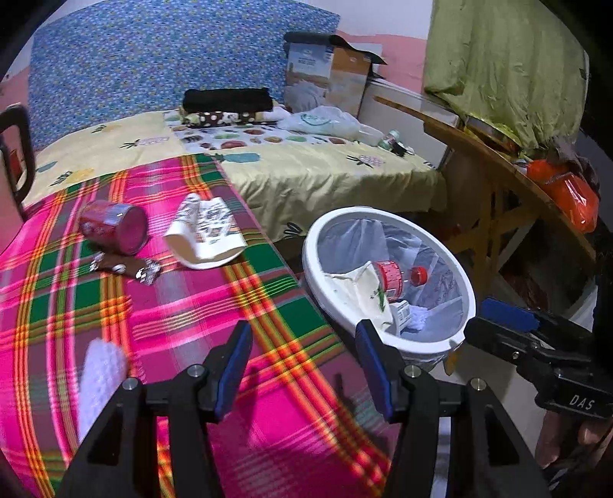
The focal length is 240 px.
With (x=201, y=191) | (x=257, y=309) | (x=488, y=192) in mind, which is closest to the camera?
(x=257, y=309)

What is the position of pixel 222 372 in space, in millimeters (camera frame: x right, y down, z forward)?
(-30, 40, 77)

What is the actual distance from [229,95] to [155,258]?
0.990m

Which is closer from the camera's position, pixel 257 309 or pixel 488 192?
pixel 257 309

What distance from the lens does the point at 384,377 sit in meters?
0.074

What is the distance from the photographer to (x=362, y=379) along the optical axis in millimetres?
167

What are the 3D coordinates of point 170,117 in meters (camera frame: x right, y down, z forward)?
(-0.665, -0.735, 0.874)

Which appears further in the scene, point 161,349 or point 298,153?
point 298,153

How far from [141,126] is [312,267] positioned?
1.107m

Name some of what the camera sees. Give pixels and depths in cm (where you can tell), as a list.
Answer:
- crushed paper cup (207, 234): 22.8 cm
- white bin (318, 276): 22.7 cm
- brown wrapper (127, 268): 17.8 cm
- cardboard box (330, 77): 88.7 cm
- wooden table (496, 158)
- white tissue (100, 379)

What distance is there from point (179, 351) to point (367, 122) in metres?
1.473

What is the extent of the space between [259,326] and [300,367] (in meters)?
0.047

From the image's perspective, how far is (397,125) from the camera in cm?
105.4

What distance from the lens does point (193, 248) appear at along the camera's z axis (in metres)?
0.199

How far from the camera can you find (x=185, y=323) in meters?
0.169

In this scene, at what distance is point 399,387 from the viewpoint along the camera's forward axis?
0.228ft

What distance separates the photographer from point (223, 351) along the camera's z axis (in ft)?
0.296

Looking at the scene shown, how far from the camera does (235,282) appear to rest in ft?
0.687
